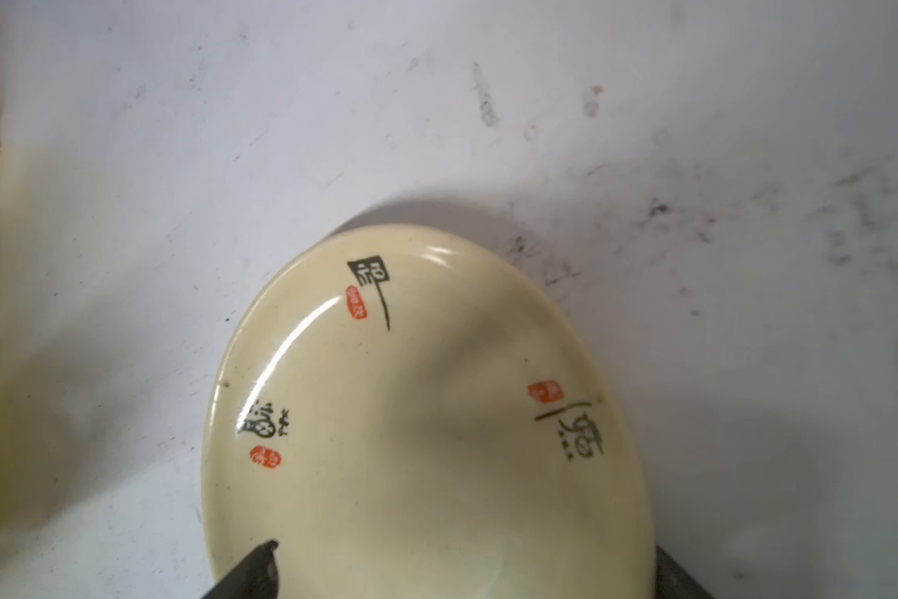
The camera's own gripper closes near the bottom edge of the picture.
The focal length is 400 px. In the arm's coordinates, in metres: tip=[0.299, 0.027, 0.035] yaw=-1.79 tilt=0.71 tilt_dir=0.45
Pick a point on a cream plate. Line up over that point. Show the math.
Cream plate: pixel (431, 418)
Going straight down, the gripper lands at: (486, 540)
Offset right in the picture ≈ -0.016 m
Offset up in the picture ≈ 0.030 m
Picture right, in the arm's axes = (cos(yaw), sin(yaw)) = (cos(-1.79), sin(-1.79)) = (-0.217, -0.976)
Picture up, in the arm's axes = (-sin(yaw), cos(yaw)) = (0.976, -0.217)
Move = offset right × picture right + offset up × picture up = -0.016 × (-0.217, -0.976) + 0.030 × (0.976, -0.217) = (0.033, 0.009) m
New position = tip + move = (0.299, 0.027) + (0.033, 0.009) = (0.332, 0.036) m
Length of the move = √(0.033² + 0.009²) = 0.034 m
Lined up before moving (within 0.02 m)? 0.034 ≥ 0.02, so no
